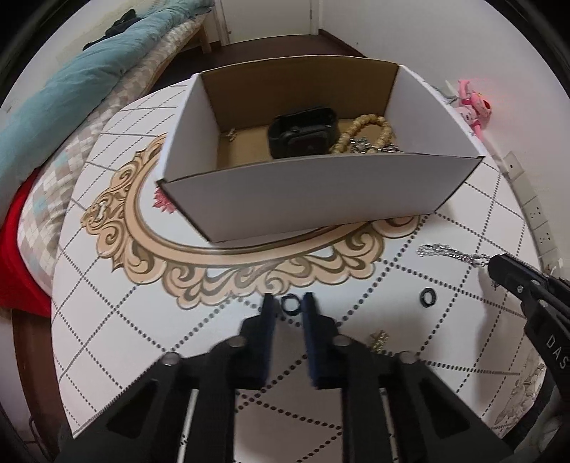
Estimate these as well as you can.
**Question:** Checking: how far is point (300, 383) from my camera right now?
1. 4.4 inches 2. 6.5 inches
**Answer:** 1

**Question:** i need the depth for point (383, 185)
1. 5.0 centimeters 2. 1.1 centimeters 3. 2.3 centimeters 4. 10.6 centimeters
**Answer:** 4

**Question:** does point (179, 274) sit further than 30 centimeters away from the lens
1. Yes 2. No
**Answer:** 2

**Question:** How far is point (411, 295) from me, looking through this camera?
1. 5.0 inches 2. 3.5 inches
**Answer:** 1

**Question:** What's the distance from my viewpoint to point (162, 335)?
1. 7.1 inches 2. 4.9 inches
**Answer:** 2

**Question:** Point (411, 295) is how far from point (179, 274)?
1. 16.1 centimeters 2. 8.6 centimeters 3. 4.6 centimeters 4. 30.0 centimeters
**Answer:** 1

